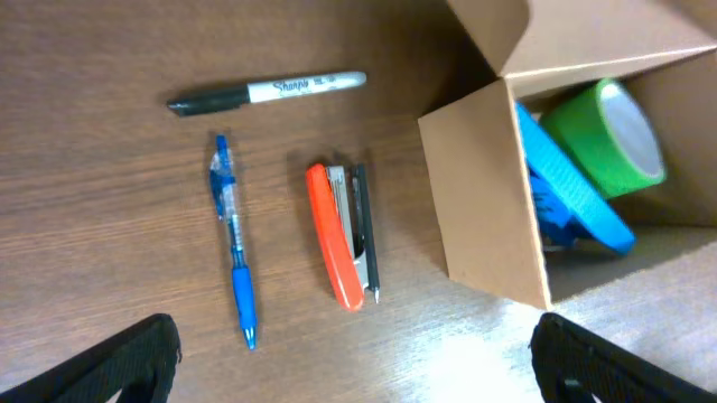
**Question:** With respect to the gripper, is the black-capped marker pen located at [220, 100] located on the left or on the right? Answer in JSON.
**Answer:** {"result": "left"}

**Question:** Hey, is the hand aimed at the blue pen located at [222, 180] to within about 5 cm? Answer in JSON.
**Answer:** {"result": false}

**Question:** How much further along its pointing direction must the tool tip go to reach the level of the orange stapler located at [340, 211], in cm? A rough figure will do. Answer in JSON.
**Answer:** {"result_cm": 16}

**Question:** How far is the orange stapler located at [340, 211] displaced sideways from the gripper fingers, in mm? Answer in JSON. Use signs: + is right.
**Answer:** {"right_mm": -14}

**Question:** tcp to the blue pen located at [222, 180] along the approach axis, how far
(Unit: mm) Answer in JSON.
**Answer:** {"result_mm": 149}

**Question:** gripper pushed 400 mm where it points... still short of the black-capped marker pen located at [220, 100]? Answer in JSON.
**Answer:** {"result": false}

